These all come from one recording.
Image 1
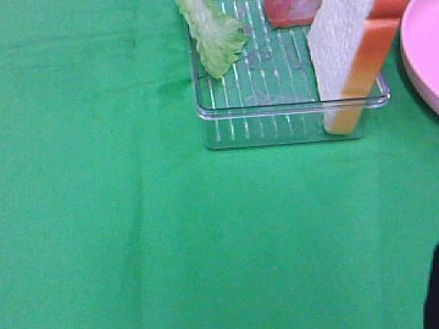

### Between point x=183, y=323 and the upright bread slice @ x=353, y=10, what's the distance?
22.8 centimeters

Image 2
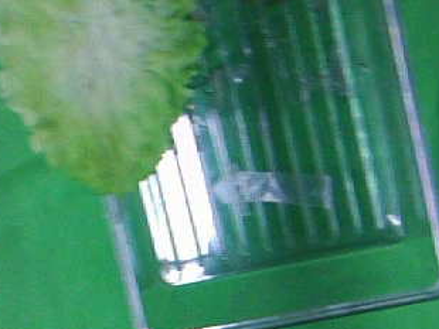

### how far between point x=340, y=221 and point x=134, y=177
10.4 centimeters

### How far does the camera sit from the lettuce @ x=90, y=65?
28.3 centimeters

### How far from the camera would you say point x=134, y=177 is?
29.8 centimeters

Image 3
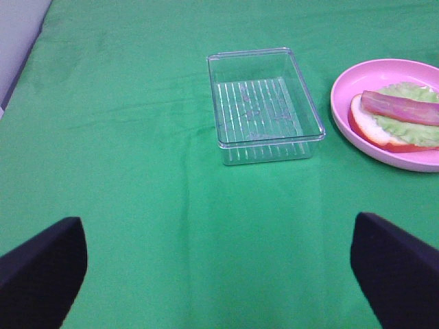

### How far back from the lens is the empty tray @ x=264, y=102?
52.4 centimeters

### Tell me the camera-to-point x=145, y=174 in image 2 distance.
30.8 centimeters

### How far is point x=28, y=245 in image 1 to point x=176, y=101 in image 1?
15.8 centimeters

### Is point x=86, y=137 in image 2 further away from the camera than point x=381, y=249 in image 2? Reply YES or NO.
NO

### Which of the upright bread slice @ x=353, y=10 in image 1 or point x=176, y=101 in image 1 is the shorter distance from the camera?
The upright bread slice @ x=353, y=10 in image 1

